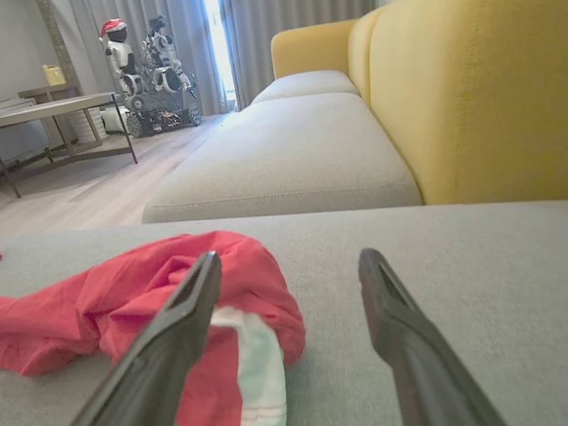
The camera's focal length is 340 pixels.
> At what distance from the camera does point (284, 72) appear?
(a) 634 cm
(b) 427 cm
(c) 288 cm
(c) 288 cm
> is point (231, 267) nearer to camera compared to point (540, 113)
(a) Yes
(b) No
(a) Yes
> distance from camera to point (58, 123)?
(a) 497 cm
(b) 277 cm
(b) 277 cm
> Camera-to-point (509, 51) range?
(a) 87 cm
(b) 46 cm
(b) 46 cm
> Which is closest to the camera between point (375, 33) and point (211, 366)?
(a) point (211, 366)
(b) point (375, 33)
(a) point (211, 366)
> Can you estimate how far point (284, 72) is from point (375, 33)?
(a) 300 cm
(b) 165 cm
(b) 165 cm
